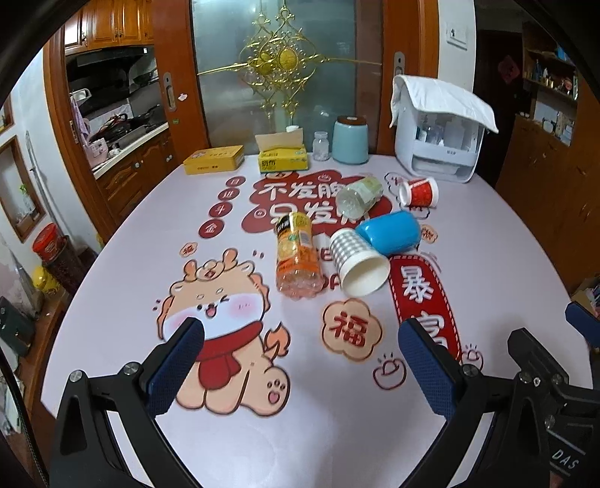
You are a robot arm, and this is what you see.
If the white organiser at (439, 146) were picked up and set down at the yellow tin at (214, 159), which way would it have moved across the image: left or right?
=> left
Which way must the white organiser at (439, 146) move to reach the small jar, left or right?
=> left
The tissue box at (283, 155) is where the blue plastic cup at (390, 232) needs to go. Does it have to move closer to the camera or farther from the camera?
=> farther
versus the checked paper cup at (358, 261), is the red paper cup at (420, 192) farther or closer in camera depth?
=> farther
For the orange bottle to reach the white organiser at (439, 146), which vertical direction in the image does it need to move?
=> up
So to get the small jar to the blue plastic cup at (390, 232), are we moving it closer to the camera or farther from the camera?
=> closer
